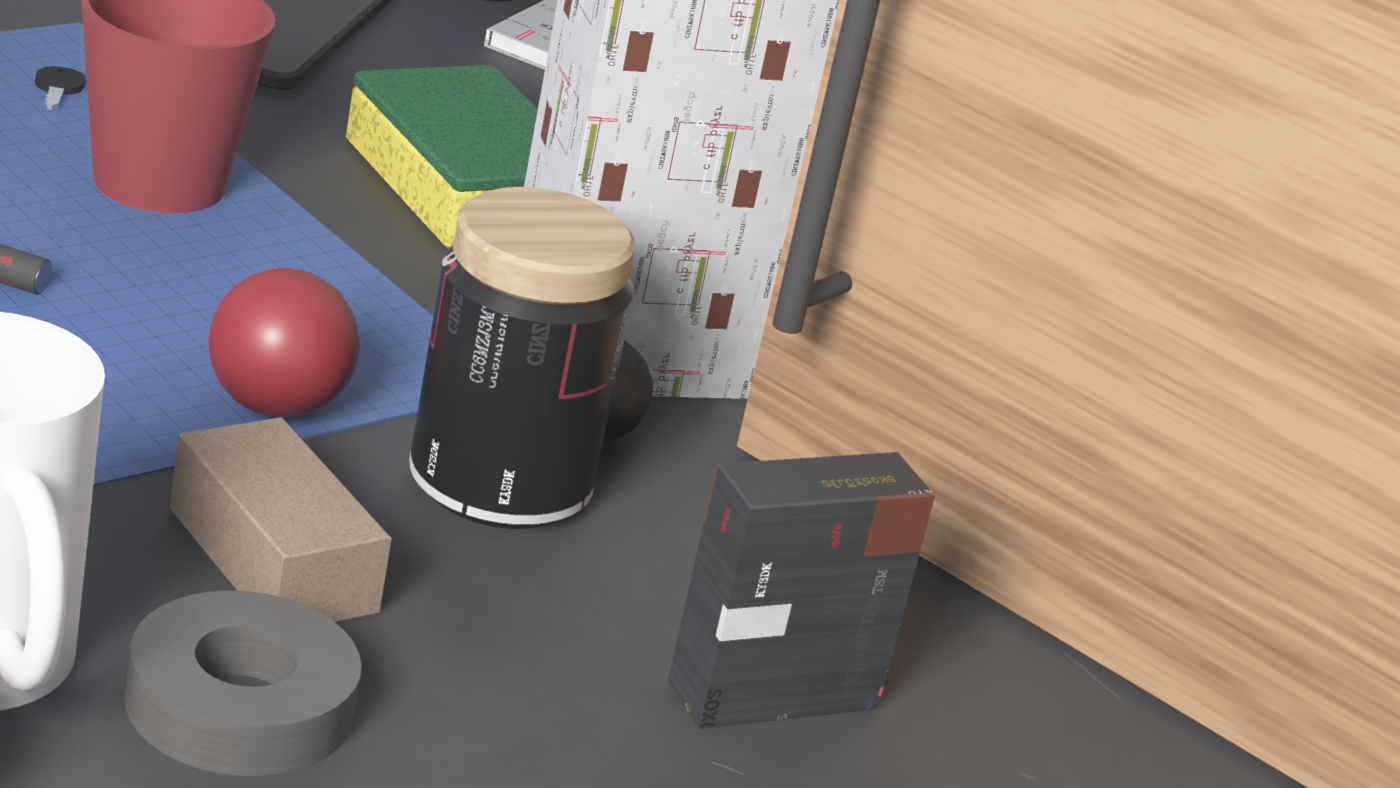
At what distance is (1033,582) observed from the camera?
40.31 inches

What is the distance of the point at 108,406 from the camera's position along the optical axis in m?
1.040

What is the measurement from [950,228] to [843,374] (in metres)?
0.079

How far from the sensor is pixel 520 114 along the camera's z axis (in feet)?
4.102

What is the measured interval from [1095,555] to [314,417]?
0.289 m

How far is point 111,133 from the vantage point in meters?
1.160

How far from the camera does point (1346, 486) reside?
0.931m

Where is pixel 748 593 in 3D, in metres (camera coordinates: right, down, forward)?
(0.015, 0.063, 0.916)

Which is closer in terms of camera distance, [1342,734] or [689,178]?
[1342,734]

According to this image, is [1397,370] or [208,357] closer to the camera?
[1397,370]

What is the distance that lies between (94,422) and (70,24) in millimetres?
508

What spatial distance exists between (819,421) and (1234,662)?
183 mm

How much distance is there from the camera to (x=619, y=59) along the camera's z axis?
1.042 m

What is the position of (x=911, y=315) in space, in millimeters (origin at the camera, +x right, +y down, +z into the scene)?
(75, -28, 1027)

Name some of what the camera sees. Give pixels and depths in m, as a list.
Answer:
- sponge (442,136): 1.216 m
- mug (43,500): 0.823 m

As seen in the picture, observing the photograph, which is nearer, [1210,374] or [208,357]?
[1210,374]

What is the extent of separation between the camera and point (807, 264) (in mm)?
1008

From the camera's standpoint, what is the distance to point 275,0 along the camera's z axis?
1.370 meters
